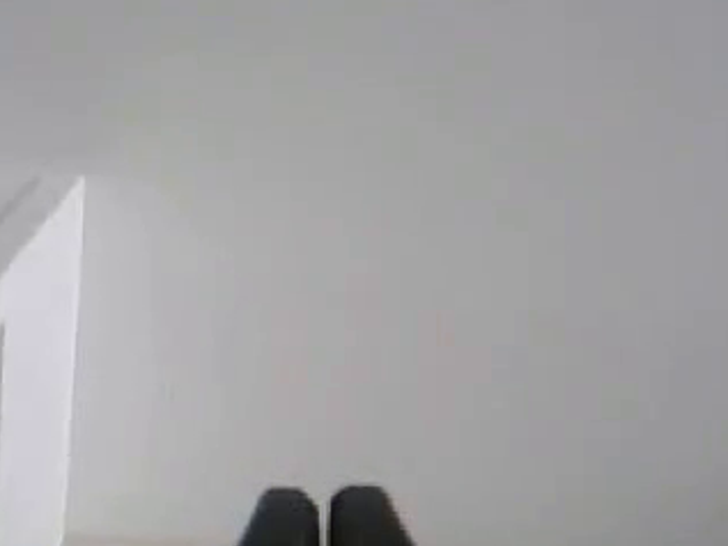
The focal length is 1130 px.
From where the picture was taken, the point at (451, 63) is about 67.8 cm away.
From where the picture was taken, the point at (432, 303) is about 71.7 cm away.
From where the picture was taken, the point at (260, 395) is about 72.2 cm away.
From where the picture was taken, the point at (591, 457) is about 75.6 cm away.
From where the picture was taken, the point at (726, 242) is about 72.4 cm away.
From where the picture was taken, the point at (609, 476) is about 76.1 cm away.
